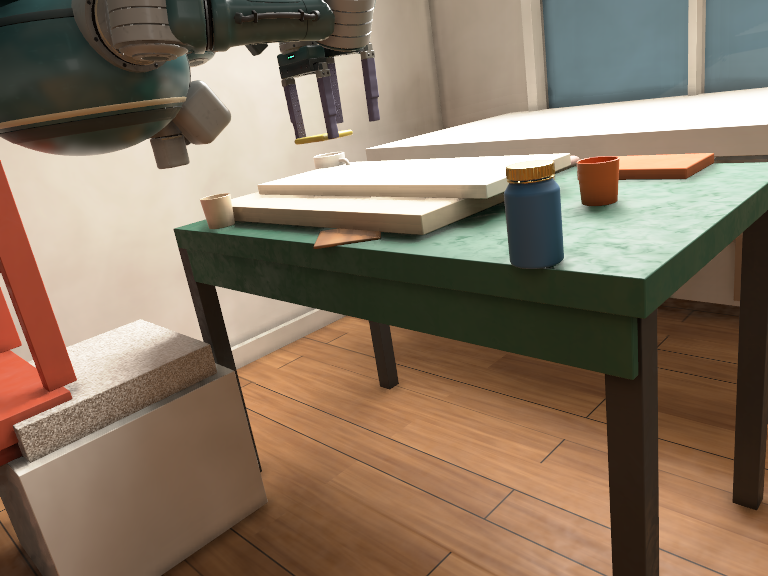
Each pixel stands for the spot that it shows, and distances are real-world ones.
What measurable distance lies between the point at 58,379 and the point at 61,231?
0.867 meters

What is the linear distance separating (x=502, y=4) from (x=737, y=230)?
227.6cm

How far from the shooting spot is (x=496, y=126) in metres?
2.330

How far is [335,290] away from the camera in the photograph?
1114 mm

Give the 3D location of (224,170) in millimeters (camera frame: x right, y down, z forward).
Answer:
(-635, -467, 2388)

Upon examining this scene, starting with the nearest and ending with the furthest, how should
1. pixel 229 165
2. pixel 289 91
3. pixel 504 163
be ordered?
pixel 289 91
pixel 504 163
pixel 229 165

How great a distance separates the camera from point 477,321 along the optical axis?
894 mm

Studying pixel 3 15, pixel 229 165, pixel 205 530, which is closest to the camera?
pixel 3 15

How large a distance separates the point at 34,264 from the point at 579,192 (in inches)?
43.90

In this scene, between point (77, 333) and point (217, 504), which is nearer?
point (217, 504)

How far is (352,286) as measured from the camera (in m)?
1.075

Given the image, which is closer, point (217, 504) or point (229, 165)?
point (217, 504)

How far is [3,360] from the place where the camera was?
1.534 metres

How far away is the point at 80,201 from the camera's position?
2022 millimetres

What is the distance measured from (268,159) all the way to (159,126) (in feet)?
5.636

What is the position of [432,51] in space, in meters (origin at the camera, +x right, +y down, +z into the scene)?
(0.256, -1.247, 3.166)

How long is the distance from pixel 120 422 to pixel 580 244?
1.051 m

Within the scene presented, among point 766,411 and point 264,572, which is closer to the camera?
point 766,411

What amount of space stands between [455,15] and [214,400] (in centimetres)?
238.5

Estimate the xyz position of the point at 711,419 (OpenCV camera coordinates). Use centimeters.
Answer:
(91.6, 36.8, 167.8)

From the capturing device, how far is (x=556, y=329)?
80.0 centimetres

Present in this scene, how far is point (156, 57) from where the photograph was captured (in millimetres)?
700

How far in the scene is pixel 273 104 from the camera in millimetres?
2513
